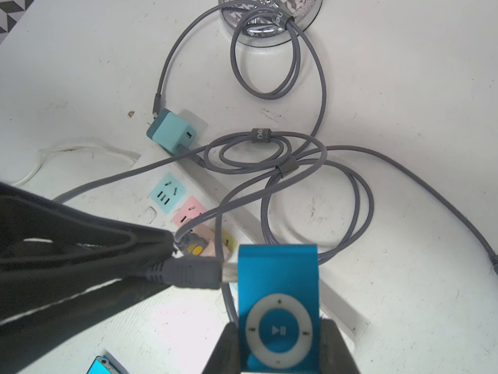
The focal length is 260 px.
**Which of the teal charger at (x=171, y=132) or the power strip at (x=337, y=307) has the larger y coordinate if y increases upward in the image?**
the teal charger

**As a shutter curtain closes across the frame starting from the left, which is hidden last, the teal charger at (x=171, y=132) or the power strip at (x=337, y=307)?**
the power strip

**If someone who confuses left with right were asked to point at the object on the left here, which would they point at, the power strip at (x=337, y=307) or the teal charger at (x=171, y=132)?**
the power strip

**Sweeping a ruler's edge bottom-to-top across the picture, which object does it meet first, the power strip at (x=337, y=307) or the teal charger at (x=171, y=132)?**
the power strip

